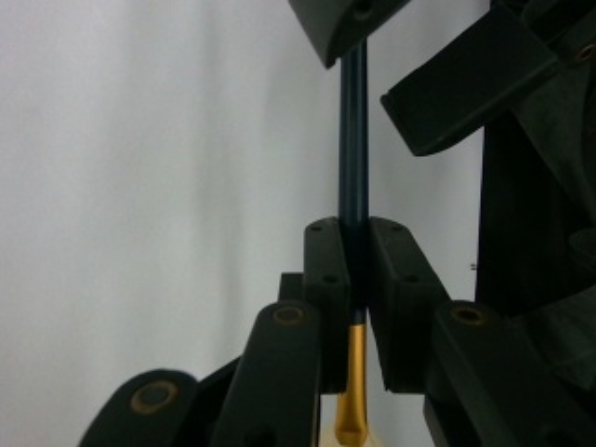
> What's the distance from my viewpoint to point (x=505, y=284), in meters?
Depth: 0.267 m.
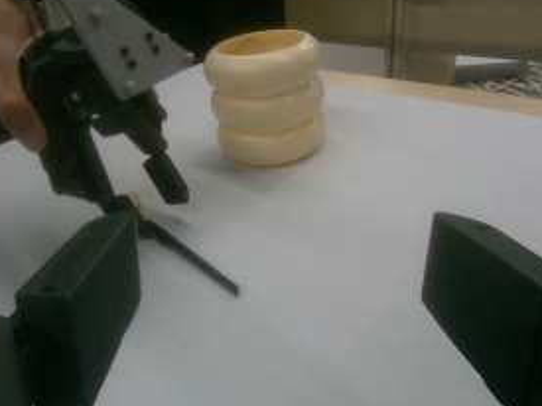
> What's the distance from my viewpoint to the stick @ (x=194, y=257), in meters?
Depth: 0.288 m.
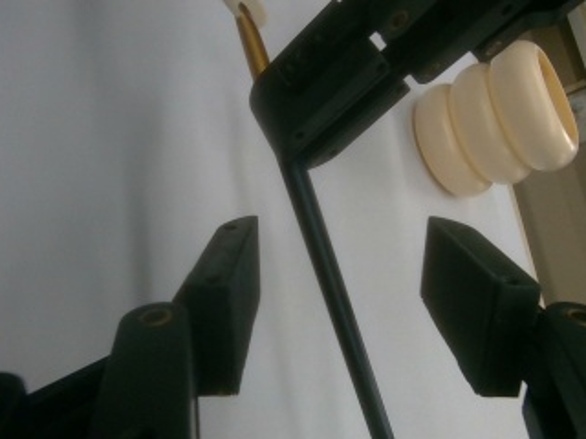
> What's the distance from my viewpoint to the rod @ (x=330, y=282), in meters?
Depth: 0.116 m.
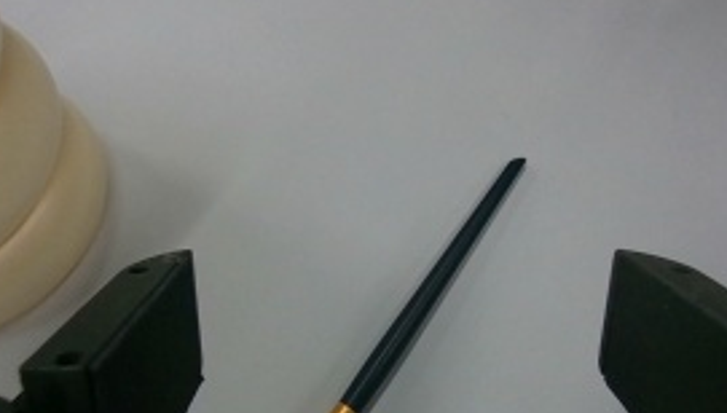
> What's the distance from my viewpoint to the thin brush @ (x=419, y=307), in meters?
Depth: 0.184 m.
